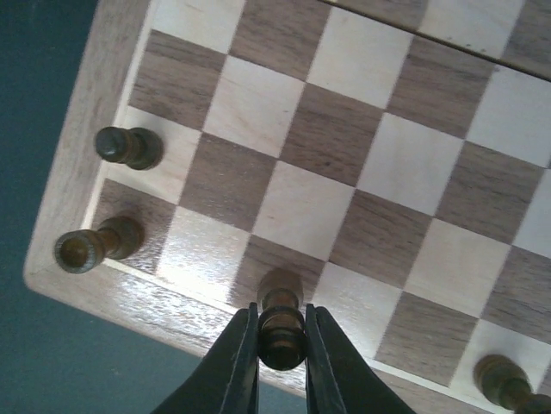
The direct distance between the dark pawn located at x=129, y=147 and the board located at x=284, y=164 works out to 0.053 m.
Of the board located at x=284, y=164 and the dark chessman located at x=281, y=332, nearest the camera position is the dark chessman.
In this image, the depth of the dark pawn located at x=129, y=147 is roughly 0.106 m.
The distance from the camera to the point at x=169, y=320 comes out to 0.135 m.
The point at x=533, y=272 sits 0.123 m from the camera.
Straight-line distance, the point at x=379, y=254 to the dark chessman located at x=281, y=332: 0.059 m.
